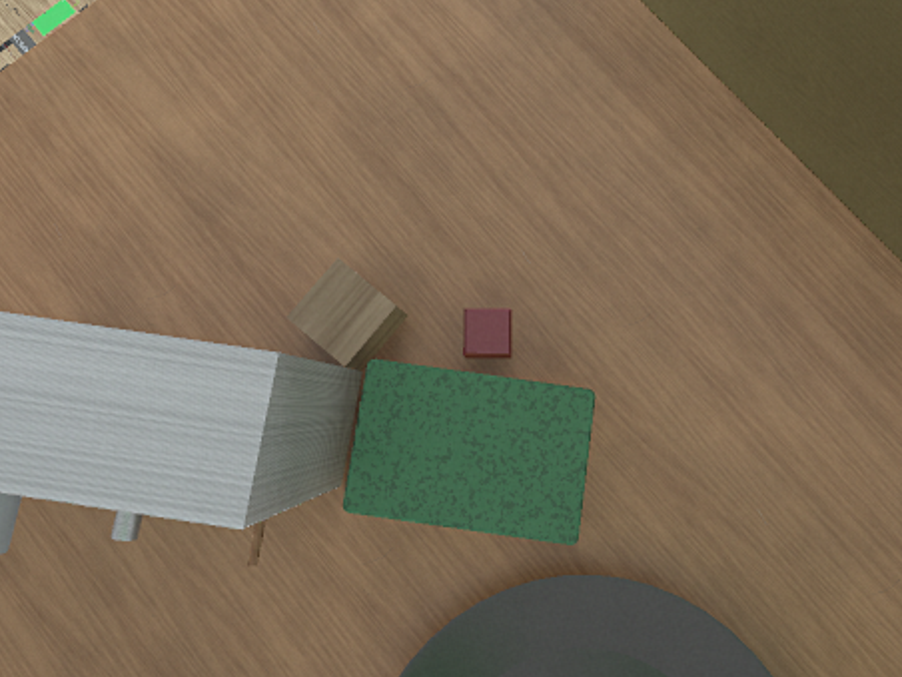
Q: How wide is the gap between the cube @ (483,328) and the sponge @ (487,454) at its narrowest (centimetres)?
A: 0.8
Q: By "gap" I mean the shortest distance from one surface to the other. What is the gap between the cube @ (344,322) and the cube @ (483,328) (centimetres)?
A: 3.0
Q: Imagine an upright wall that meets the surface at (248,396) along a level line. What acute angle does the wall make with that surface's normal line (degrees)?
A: 0
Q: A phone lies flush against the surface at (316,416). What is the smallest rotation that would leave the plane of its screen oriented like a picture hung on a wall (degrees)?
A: 0
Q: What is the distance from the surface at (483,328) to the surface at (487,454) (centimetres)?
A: 6.0
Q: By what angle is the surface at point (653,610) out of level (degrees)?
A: 20
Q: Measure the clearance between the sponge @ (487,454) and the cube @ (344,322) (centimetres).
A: 0.7
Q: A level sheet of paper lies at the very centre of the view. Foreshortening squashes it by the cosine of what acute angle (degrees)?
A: 8
